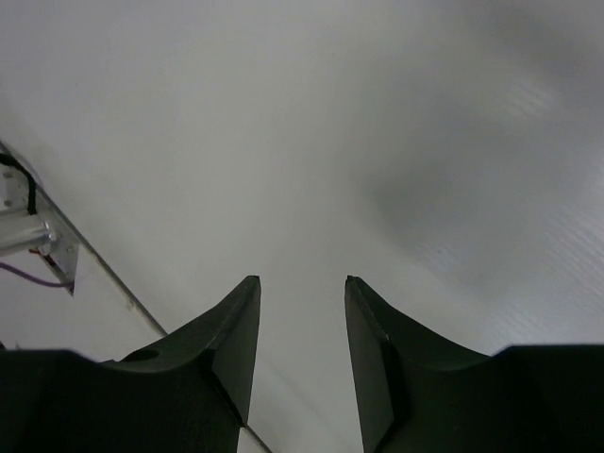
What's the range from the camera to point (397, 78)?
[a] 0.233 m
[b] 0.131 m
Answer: a
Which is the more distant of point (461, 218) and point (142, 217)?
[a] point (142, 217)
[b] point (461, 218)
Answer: a
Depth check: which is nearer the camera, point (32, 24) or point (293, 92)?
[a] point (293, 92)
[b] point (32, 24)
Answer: a
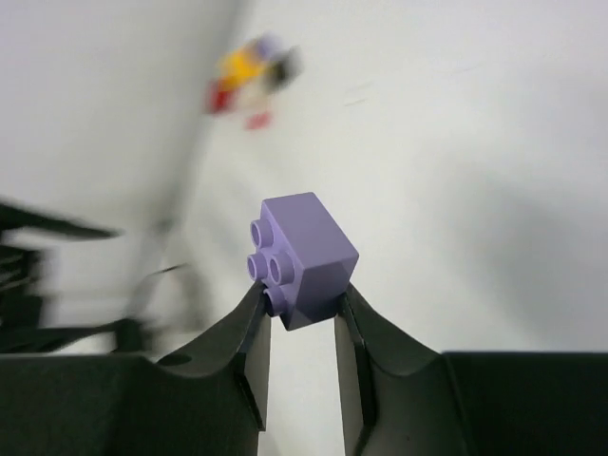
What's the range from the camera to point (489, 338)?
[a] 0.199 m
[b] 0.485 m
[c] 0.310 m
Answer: c
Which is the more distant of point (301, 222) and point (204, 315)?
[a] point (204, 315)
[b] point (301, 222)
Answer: a
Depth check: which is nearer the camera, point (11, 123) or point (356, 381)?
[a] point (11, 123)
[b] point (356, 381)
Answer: b
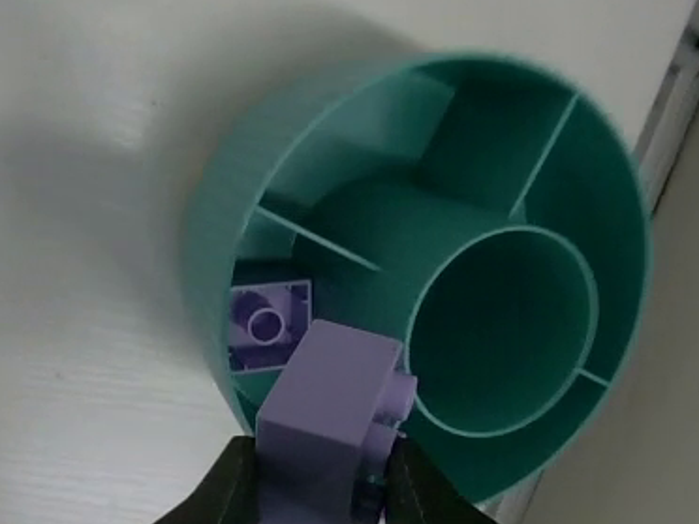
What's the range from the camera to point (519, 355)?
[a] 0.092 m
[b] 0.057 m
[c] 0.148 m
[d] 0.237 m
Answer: d
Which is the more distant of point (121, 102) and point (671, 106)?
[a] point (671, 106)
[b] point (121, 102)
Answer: a
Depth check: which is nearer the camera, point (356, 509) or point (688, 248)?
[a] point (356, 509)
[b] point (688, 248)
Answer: a
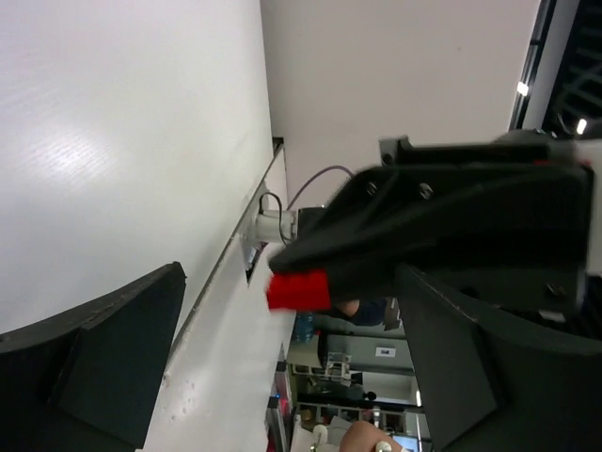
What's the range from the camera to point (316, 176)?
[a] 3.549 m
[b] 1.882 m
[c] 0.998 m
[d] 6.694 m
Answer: c
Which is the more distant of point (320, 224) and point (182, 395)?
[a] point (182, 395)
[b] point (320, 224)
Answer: a
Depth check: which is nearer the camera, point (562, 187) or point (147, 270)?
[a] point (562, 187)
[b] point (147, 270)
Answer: a
